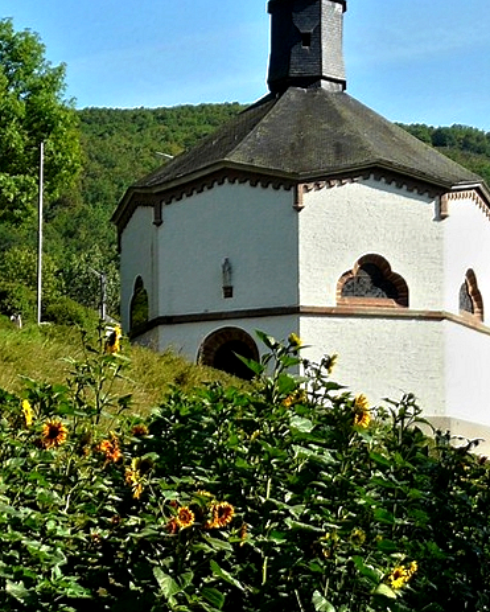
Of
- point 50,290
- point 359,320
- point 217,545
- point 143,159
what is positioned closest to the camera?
point 217,545

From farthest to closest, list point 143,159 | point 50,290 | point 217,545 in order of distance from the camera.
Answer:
point 143,159
point 50,290
point 217,545

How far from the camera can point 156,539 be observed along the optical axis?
182 inches

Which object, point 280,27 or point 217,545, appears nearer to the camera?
point 217,545

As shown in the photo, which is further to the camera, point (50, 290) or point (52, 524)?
point (50, 290)

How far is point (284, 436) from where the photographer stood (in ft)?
16.9

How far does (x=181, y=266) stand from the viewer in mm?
29122

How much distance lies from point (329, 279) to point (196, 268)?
354 centimetres

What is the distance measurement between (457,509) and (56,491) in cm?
260

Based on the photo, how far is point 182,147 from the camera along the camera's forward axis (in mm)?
70616

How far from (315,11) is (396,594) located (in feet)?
91.6

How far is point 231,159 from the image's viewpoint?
2789 cm

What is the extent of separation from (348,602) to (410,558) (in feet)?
3.03

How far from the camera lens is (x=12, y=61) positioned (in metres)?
45.1

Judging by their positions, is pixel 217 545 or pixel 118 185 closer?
pixel 217 545

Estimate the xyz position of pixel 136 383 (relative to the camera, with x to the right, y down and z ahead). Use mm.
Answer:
(-1060, 760, 11612)

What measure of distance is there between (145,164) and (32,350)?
197 ft

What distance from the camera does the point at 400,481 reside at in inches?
236

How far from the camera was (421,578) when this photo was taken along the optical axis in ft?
18.9

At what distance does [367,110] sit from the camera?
103 ft

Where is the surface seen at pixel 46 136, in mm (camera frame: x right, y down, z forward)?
(-7471, -6375, 44151)

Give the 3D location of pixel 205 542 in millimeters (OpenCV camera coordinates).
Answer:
(-148, 887, 4484)

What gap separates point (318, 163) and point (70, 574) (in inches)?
914
